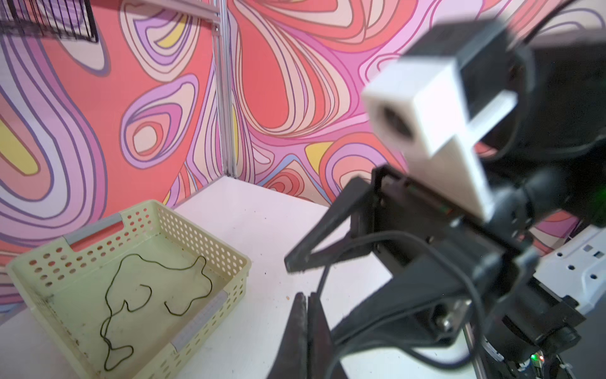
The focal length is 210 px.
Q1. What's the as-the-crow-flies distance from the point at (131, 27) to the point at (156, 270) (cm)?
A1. 46.1 cm.

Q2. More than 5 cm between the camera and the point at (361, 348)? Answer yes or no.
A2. Yes.

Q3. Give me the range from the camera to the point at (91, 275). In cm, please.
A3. 39.4 cm.

